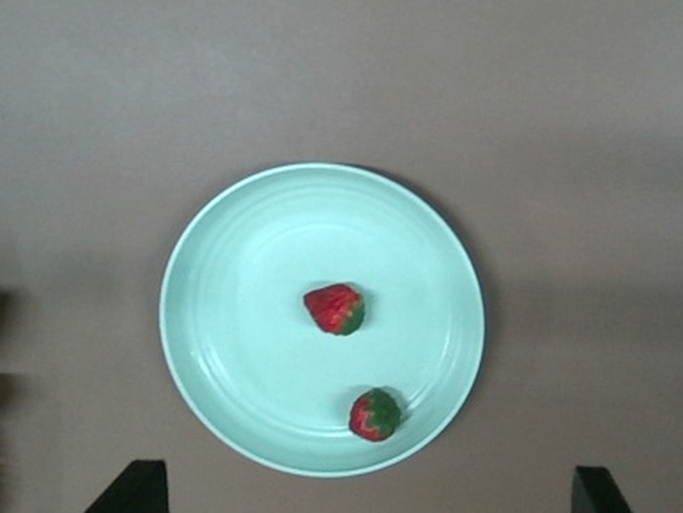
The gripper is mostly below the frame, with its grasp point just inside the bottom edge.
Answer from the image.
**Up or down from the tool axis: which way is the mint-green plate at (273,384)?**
In the gripper frame, the vertical direction toward the mint-green plate at (273,384) is down.

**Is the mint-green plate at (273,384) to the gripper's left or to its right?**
In the photo, the mint-green plate is found to the left of the gripper.

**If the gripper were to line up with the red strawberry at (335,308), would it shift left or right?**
From the hand's current position, the red strawberry at (335,308) is to the left.

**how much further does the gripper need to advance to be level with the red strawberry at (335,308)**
Along the tool axis, the red strawberry at (335,308) sits beyond the tool tip by 24.5 centimeters.

